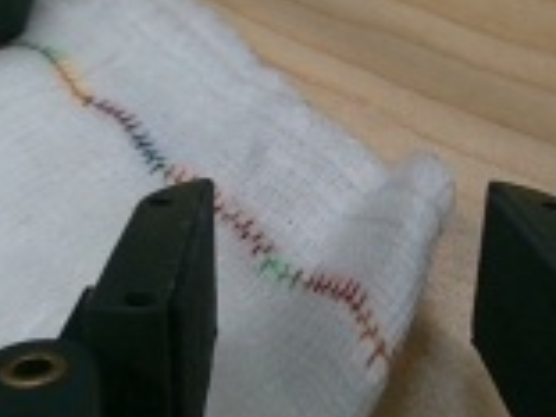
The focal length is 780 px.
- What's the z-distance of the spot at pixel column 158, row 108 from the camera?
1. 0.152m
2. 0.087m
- 1.
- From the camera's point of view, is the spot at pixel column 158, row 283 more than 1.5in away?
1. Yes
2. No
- 1.
